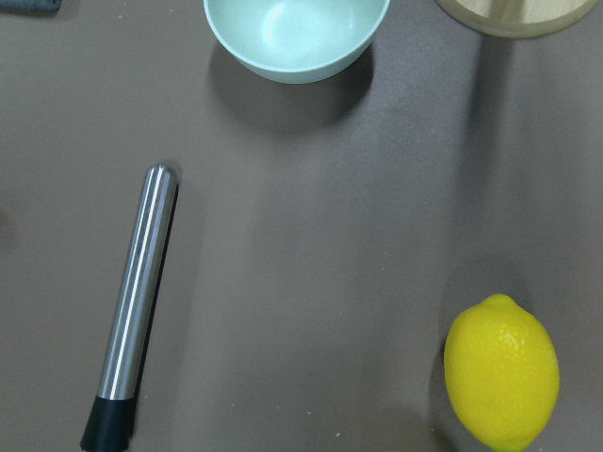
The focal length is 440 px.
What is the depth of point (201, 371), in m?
0.321
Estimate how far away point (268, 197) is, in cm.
34.0
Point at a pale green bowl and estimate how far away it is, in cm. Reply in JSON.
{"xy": [292, 41], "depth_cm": 35.7}
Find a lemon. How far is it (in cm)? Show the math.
Pixel: (501, 369)
Opposite edges: (458, 415), (544, 329)
Size in the image = sqrt((544 - 458)^2 + (415 - 329)^2) = 122 px
True size: about 7.2 cm
Distance = focal length * true size / size in the image = 440 * 7.2 / 122 = 26.0 cm
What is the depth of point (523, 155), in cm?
32.5
